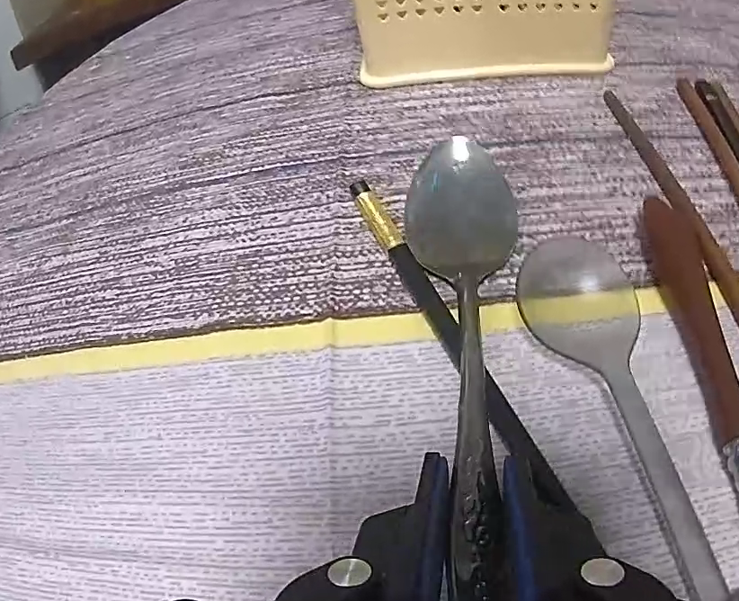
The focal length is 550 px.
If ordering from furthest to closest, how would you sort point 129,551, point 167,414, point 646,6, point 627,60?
point 646,6 > point 627,60 > point 167,414 > point 129,551

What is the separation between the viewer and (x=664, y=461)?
0.367 feet

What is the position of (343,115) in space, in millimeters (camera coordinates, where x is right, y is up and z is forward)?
(-14, 85, 248)

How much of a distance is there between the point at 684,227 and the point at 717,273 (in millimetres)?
19

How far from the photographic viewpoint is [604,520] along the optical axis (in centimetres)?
11.1

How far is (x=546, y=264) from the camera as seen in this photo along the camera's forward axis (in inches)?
5.94

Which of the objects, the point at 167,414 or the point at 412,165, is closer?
the point at 167,414

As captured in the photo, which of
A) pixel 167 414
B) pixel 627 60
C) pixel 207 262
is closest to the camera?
pixel 167 414

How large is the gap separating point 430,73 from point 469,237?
5.82 inches

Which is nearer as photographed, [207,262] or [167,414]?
[167,414]

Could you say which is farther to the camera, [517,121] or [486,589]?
[517,121]

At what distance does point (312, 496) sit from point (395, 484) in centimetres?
2.1

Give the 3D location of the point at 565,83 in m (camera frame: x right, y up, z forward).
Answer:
(0.092, 0.108, 0.244)

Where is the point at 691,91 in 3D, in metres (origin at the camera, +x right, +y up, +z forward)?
(0.150, 0.104, 0.219)

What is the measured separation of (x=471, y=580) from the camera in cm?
10.2

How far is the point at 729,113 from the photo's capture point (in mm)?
204

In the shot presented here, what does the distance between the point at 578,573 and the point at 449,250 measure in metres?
0.097

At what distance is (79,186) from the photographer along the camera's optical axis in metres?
0.260

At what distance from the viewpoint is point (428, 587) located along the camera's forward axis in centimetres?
7.6

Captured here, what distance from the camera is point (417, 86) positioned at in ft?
0.854

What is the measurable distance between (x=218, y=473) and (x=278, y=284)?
6.7 cm

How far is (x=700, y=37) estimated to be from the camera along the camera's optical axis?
274 millimetres

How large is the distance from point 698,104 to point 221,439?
0.239 metres
